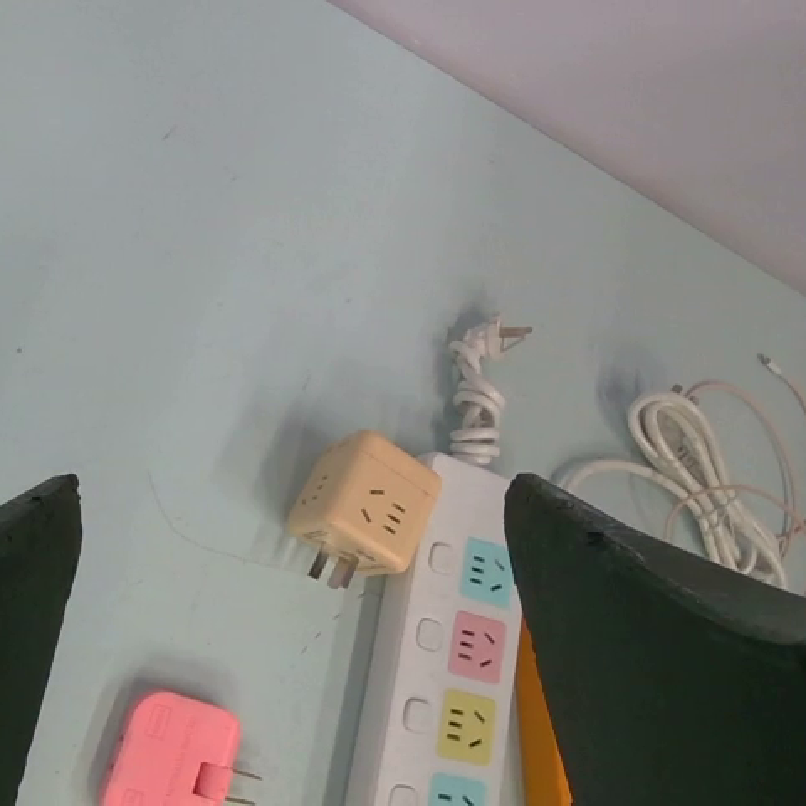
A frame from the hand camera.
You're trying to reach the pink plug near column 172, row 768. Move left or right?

Left, that's it.

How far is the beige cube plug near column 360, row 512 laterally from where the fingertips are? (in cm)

3.2 cm right, roughly.

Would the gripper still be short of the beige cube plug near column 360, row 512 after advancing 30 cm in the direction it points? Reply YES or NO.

NO

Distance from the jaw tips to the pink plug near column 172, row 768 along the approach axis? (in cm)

0.5 cm along the approach axis.

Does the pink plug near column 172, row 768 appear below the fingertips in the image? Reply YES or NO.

YES.

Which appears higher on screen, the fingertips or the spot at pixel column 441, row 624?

The fingertips are higher in the picture.

